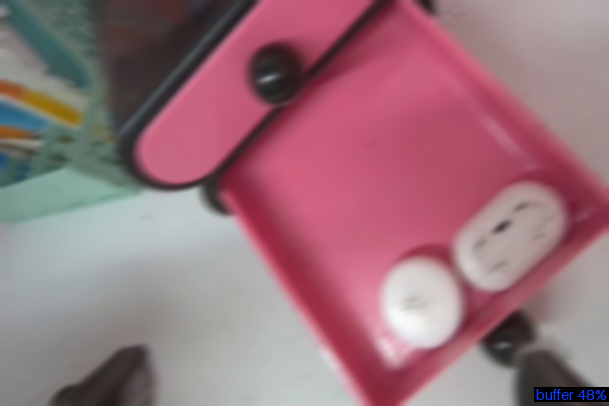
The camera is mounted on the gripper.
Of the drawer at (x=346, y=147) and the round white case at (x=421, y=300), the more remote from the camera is the drawer.
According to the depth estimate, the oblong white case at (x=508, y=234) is 8 inches from the camera.
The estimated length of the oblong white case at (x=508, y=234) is 3 inches.
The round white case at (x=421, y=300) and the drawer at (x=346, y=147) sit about 4 inches from each other.
